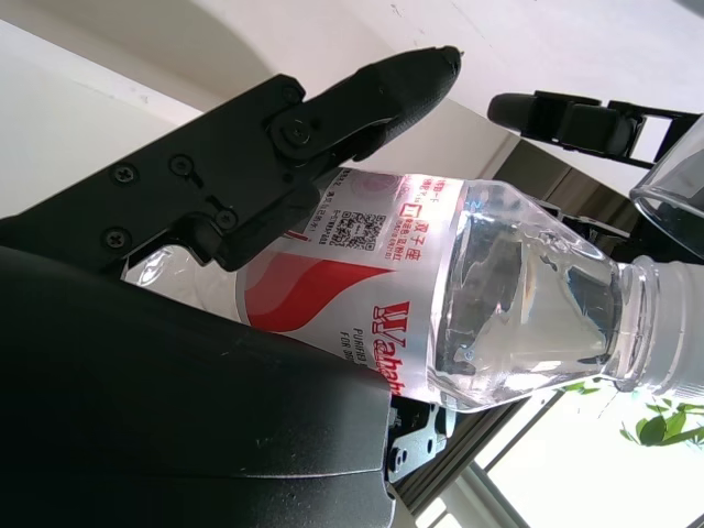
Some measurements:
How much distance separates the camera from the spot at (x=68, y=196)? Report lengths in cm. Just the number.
6.8
